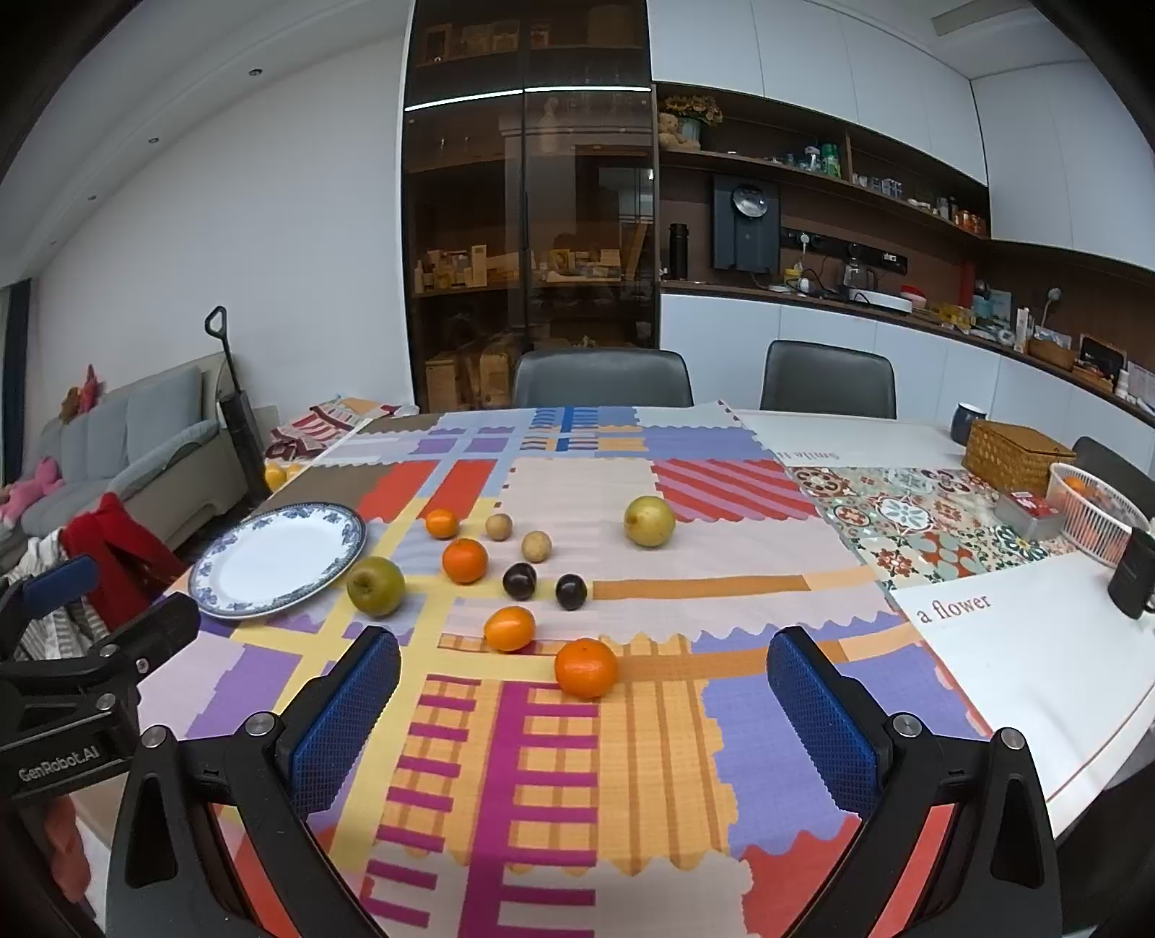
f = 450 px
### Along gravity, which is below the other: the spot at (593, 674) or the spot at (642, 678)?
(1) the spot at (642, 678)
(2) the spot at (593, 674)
(1) the spot at (642, 678)

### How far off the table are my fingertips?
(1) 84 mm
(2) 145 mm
(2) 145 mm

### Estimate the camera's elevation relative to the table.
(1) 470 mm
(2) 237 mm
(2) 237 mm

